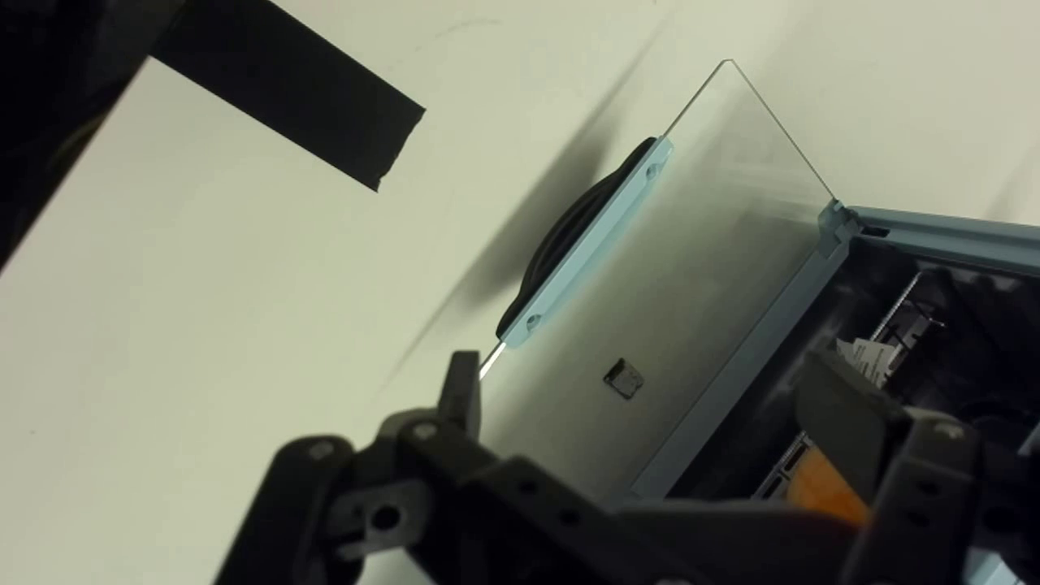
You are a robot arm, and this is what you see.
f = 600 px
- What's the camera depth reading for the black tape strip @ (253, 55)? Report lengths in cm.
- Approximately 27.8 centimeters
